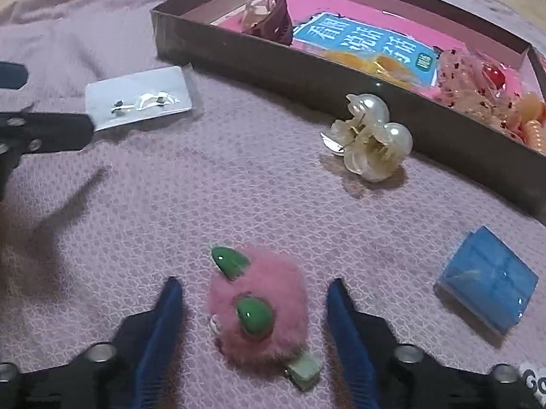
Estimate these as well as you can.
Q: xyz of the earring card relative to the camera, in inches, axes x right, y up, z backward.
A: [-2.7, 2.5, -7.6]
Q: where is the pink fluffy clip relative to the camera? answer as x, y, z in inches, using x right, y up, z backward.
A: [0.0, -1.2, -4.0]
